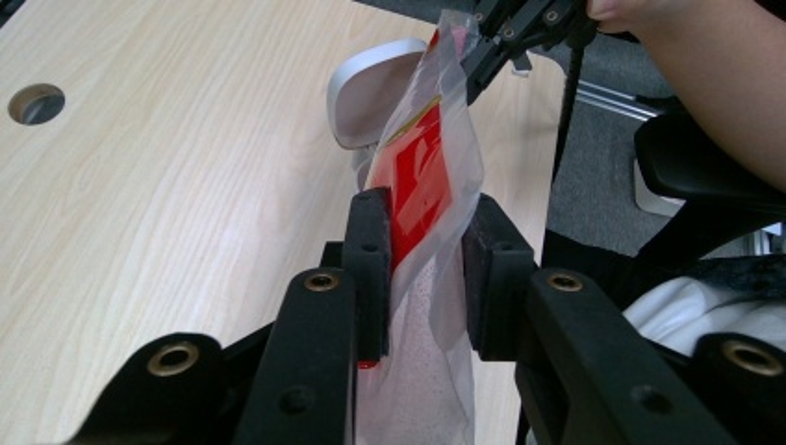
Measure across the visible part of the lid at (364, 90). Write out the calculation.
Actual span ≈ 7.0 cm
Edges: (338, 140), (390, 43)
Apparent span = √((390 − 338)² + (140 − 43)²) = 110 px
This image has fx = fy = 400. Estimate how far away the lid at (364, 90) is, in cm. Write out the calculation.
Depth = focal length × actual span / apparent span = 400 × 7.0 / 110 = 25.5 cm
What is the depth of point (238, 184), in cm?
38.3
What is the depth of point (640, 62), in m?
1.342
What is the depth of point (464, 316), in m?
0.094
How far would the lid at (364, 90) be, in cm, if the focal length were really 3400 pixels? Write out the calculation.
Depth = focal length × actual span / apparent span = 3400 × 7.0 / 110 = 216.4 cm
